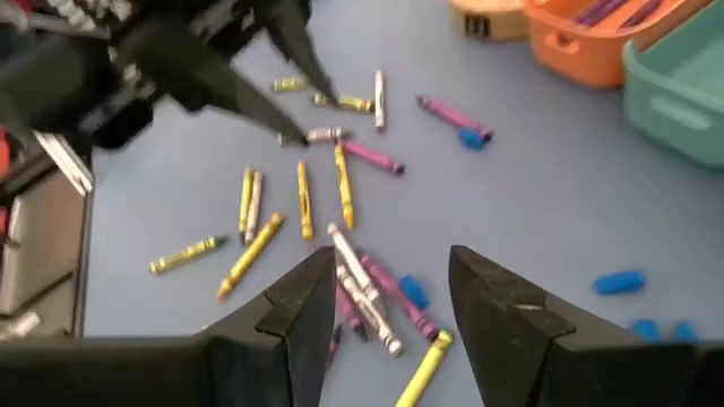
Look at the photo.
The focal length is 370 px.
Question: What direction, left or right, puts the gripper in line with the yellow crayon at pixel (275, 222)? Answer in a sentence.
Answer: To line up with the yellow crayon at pixel (275, 222), the gripper must shift left.

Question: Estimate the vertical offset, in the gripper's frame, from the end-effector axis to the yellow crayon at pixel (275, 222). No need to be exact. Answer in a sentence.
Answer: The up/down move of the end effector in its own frame that lines it up with the yellow crayon at pixel (275, 222) is 8 centimetres down.

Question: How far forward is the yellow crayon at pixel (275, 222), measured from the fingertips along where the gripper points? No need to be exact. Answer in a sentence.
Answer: The yellow crayon at pixel (275, 222) lies ahead of the gripper tips, along the gripper axis, by 22 centimetres.

